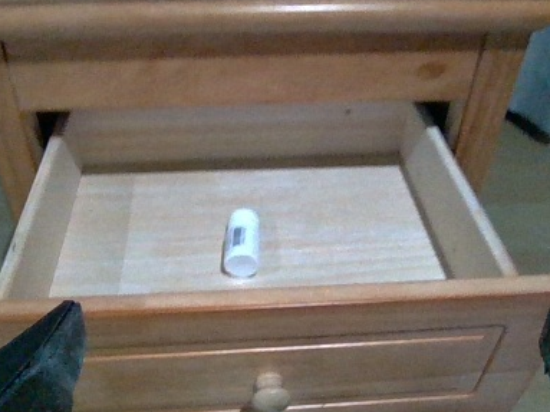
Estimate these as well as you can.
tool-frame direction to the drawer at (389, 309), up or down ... Down
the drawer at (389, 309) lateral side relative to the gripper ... Right
